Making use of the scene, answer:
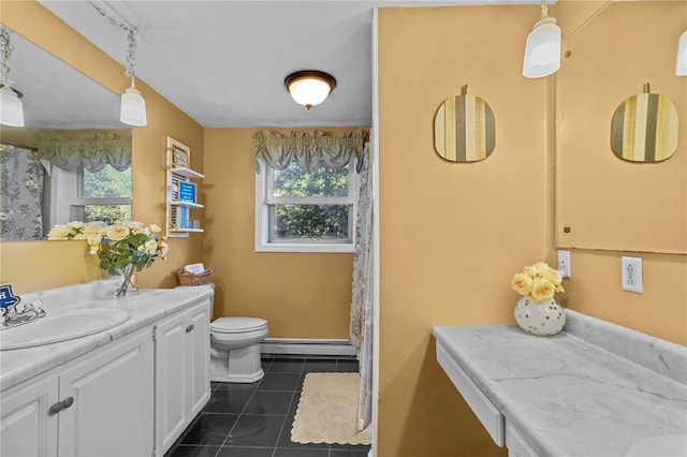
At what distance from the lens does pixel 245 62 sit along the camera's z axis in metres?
2.00

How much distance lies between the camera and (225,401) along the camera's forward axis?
89.4 inches

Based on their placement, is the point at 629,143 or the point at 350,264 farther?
the point at 350,264

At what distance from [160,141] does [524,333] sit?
2.81 meters

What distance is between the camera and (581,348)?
1.18 metres

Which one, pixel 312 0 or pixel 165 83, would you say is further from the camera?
pixel 165 83

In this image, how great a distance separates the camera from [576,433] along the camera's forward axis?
69 cm

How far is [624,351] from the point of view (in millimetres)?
1070

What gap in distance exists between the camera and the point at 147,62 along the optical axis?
1.99 m

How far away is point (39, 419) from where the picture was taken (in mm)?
959

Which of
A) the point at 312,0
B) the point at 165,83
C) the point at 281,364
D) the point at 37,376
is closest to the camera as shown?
the point at 37,376

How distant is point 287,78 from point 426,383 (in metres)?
2.16

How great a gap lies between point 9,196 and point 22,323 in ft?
1.90

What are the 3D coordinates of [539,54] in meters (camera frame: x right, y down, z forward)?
(0.76, -0.68, 1.15)

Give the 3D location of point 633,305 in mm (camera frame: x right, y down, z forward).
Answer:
(1069, 283, 1095)

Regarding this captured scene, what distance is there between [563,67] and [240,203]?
9.35 ft

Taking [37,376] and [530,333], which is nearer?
[37,376]

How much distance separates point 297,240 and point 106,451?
2.30m

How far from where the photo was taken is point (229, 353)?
2637 mm

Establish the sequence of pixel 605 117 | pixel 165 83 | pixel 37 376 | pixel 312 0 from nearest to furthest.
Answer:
1. pixel 37 376
2. pixel 605 117
3. pixel 312 0
4. pixel 165 83

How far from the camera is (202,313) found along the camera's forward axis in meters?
2.02

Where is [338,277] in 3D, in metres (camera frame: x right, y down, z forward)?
(-0.05, 0.52, 3.16)

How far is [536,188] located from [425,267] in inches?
26.7
